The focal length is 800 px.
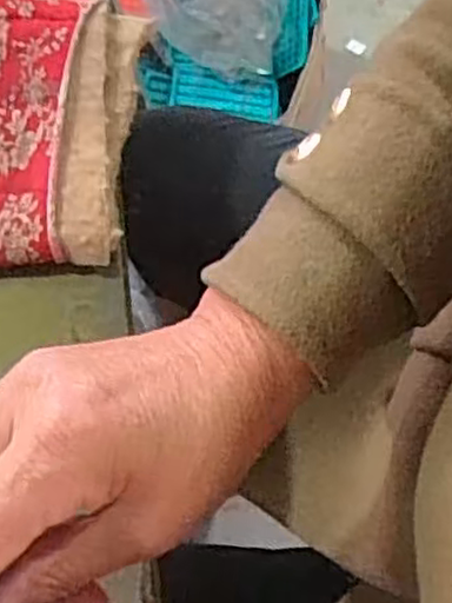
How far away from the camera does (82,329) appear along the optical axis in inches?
15.48

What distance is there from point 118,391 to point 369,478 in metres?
0.209

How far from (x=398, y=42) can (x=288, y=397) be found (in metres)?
0.144

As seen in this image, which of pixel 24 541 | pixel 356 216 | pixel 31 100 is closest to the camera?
pixel 24 541

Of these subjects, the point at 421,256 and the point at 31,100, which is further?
the point at 31,100

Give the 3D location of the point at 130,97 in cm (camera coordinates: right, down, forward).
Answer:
(-5.1, -10.9, 42.1)

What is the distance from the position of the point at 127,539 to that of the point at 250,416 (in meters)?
0.053

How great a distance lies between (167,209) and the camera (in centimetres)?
49.7

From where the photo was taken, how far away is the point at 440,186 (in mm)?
277

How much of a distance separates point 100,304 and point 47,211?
5.2 centimetres

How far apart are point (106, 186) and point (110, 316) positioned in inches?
2.49

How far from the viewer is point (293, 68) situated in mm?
950

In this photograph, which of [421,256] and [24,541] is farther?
[421,256]

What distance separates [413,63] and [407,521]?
0.708 ft

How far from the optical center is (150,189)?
490 millimetres

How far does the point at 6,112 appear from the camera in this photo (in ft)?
1.356

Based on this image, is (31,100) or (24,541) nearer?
(24,541)

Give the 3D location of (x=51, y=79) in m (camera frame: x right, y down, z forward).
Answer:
(-0.091, -0.116, 0.413)

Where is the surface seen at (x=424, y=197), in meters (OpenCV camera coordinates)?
(0.069, -0.037, 0.276)

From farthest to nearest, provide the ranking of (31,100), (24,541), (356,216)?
(31,100) > (356,216) > (24,541)

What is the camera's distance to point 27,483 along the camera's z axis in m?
0.228

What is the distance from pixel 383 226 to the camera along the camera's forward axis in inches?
10.80

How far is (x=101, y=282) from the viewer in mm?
397
